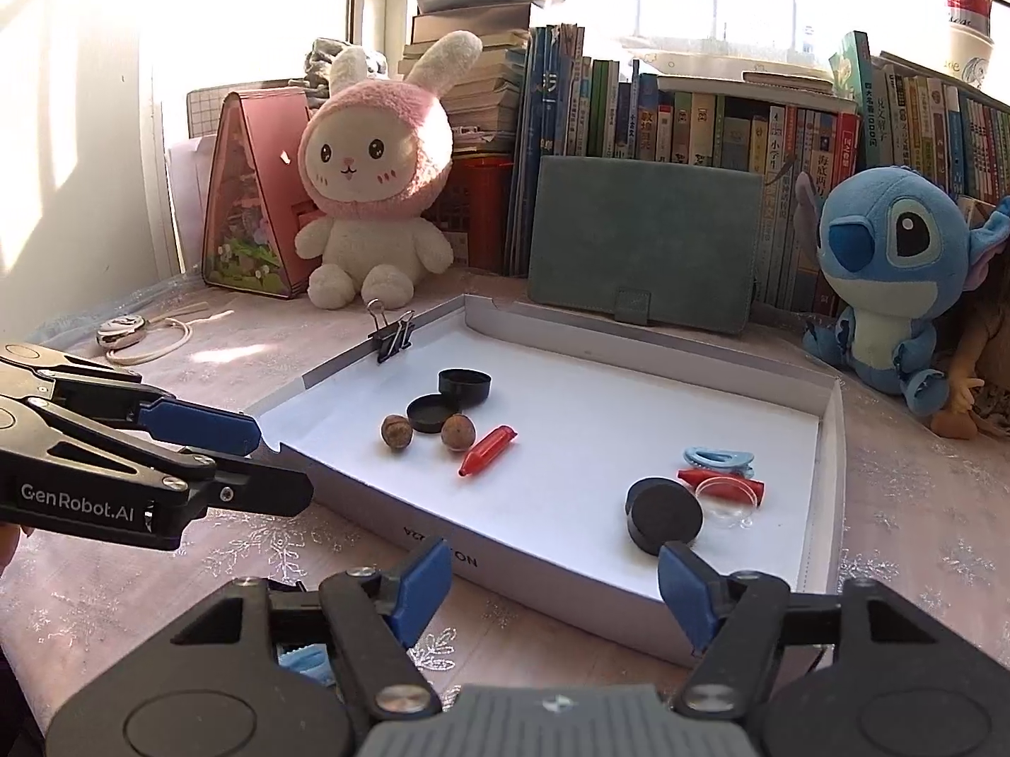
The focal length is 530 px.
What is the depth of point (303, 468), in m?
0.238
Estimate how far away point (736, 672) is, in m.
0.062
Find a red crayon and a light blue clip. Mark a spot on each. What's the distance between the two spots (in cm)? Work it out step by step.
Red crayon: at (496, 440), depth ~ 28.6 cm
Light blue clip: at (721, 459), depth ~ 27.4 cm
Gap in the image plane ~ 12.1 cm
Depth gap = 28.6 - 27.4 = 1.2 cm
Distance = sqrt(gap in the image plane**2 + depth gap**2) = sqrt(12.1**2 + 1.2**2) = 12.2 cm
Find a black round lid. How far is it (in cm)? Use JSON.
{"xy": [662, 507], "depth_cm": 23.3}
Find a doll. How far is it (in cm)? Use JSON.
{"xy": [1008, 316], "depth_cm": 31.6}
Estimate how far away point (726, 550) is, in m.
0.232
